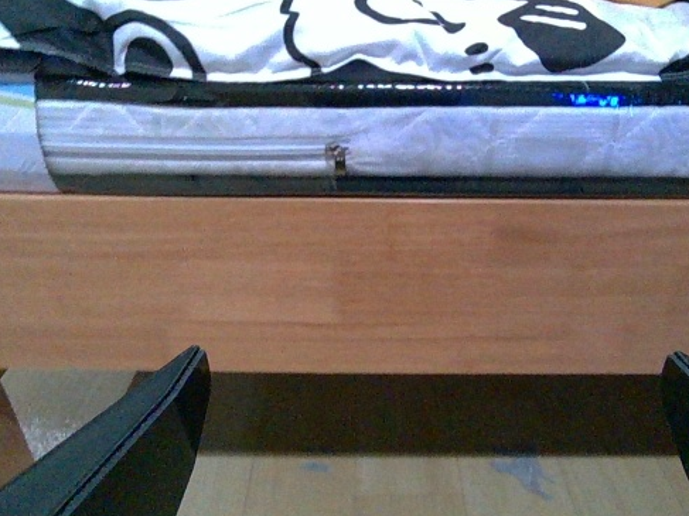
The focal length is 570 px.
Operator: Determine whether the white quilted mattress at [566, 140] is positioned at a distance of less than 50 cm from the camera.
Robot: yes
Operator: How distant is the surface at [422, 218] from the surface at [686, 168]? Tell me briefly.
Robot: Approximately 19.4 cm.
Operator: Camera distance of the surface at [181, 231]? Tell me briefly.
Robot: 42.8 cm from the camera.
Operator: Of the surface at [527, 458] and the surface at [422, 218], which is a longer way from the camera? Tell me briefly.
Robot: Farther: the surface at [527, 458]
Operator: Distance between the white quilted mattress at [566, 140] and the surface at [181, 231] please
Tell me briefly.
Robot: Roughly 28.6 cm in a straight line.
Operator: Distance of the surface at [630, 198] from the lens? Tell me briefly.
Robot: 40.5 cm, roughly.
